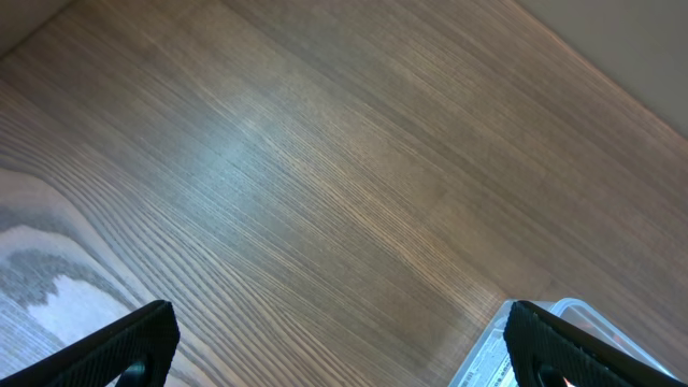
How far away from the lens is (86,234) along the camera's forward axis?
0.35 meters

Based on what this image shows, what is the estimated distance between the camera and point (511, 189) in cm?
42.2

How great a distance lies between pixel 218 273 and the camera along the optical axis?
0.36 meters

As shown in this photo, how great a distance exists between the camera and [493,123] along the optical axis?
436mm

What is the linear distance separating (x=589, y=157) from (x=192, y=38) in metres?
0.51

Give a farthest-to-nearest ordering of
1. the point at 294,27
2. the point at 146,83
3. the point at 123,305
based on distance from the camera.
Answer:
the point at 294,27 → the point at 146,83 → the point at 123,305

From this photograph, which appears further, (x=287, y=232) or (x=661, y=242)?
(x=661, y=242)

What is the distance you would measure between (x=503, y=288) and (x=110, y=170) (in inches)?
17.74

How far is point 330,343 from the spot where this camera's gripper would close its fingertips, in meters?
0.29

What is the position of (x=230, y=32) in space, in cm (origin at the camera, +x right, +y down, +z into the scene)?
(-13.6, -19.2, 41.2)

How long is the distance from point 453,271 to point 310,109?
248mm

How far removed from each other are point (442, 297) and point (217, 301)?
240 millimetres

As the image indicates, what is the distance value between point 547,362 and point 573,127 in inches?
18.37

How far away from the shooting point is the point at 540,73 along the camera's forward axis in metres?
0.46

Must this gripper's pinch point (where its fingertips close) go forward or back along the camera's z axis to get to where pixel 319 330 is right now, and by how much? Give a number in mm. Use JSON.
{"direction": "forward", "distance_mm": 268}

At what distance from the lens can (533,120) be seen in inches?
17.51

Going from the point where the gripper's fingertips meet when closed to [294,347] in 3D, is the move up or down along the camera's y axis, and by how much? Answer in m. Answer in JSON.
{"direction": "down", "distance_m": 0.124}

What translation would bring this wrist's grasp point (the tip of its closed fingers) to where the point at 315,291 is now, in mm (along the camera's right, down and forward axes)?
(-31, 70, 274)

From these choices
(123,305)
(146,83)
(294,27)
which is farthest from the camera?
(294,27)

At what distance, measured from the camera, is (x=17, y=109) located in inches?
14.32

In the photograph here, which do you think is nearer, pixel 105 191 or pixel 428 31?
pixel 105 191

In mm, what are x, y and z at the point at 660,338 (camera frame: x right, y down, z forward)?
(377, 172, 413)

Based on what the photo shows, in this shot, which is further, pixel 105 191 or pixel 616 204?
pixel 616 204

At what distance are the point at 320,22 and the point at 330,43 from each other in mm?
31

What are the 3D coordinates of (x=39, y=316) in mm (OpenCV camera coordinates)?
(-294, 118, 332)

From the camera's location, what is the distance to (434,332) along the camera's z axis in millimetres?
378

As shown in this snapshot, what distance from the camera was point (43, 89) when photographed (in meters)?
0.37
